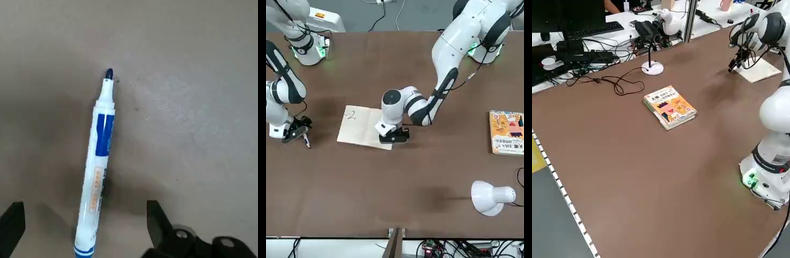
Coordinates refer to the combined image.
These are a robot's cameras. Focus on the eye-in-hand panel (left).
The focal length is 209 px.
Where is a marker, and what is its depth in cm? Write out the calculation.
Pixel: (98, 155)
Endpoints: (86, 162), (107, 165)
Apparent size = √((107 − 86)² + (165 − 162)²) = 21 px
True size ≈ 1.5 cm
Distance from the camera = focal length × true size ÷ apparent size = 209 × 1.5 ÷ 21 = 14.9 cm
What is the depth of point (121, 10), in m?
0.139
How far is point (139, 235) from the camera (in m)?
0.157
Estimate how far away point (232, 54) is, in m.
0.138
